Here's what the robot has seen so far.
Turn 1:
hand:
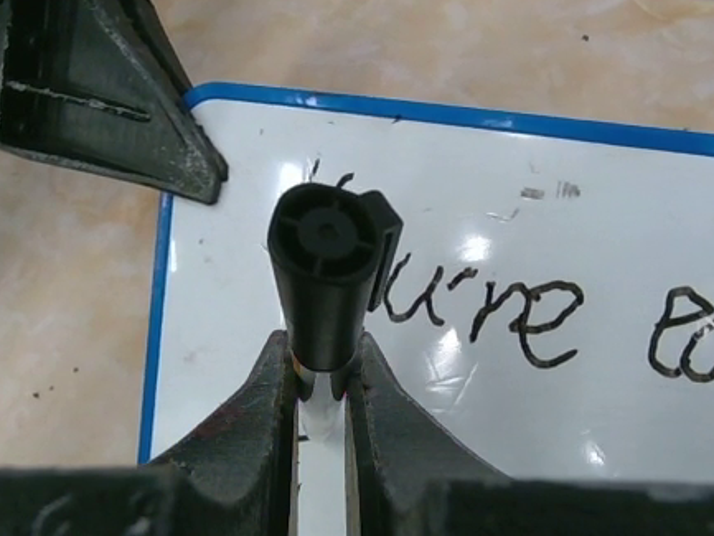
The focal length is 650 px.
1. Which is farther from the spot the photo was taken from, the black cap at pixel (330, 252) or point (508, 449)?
Point (508, 449).
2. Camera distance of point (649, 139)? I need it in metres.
0.173 metres.
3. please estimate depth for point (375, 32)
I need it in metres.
0.414 metres.
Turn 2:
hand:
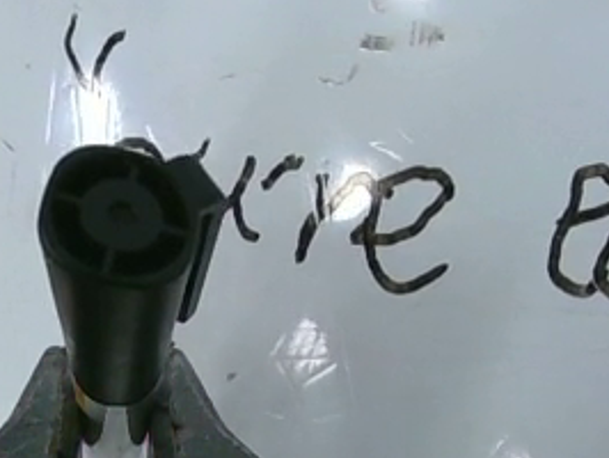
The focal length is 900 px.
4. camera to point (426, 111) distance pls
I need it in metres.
0.184 metres.
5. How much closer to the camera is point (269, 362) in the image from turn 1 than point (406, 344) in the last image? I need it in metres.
0.063 metres.
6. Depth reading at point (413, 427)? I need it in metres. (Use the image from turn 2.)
0.192 metres.
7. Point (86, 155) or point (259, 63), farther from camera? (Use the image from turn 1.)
Point (259, 63).
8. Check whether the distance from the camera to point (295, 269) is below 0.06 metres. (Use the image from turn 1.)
No.
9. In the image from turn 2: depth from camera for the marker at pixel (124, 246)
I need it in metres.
0.071 metres.
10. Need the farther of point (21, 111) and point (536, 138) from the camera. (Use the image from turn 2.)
Point (21, 111).
